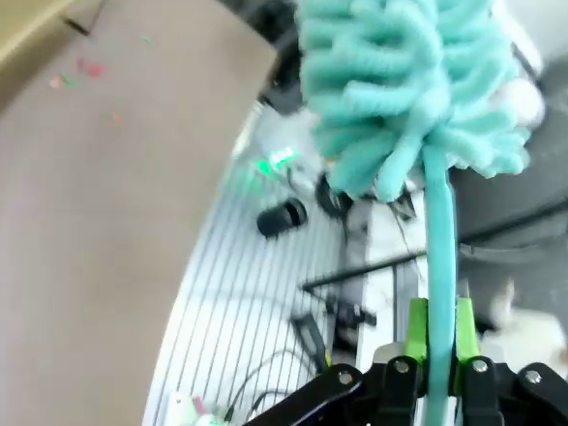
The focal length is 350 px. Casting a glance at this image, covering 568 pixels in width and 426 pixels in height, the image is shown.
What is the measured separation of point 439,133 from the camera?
0.121 metres

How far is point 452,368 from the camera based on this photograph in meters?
0.105

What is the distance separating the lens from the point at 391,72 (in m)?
0.119

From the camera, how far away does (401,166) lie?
0.395 feet

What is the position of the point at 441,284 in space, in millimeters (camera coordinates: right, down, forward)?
(55, 24, 112)

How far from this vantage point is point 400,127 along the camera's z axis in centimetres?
12.3

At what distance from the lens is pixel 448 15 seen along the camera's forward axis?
0.118 m

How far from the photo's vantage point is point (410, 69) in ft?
0.383

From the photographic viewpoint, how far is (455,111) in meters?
0.123

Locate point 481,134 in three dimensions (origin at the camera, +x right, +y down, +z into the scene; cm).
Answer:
(7.9, -3.3, 12.3)

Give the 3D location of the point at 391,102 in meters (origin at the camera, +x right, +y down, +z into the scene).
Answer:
(0.038, -0.040, 0.117)

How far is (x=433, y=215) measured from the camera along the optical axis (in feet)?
0.386
